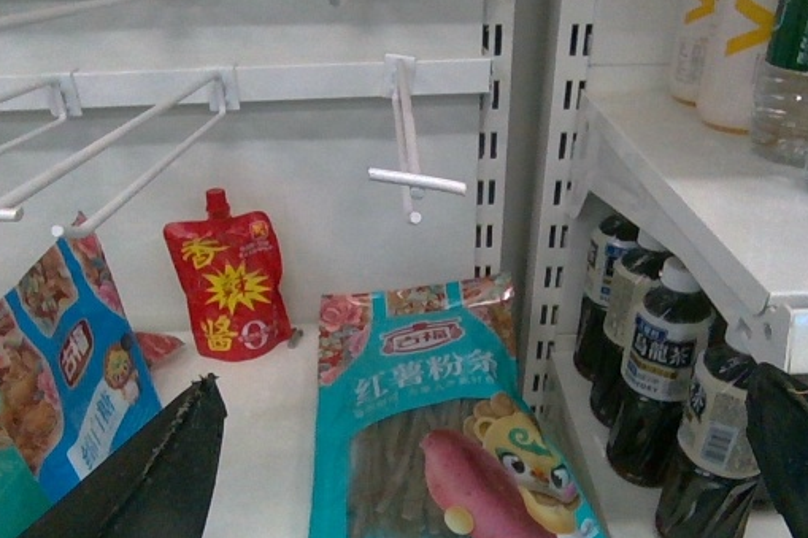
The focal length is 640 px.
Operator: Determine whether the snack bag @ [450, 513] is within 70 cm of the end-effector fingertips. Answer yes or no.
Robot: yes
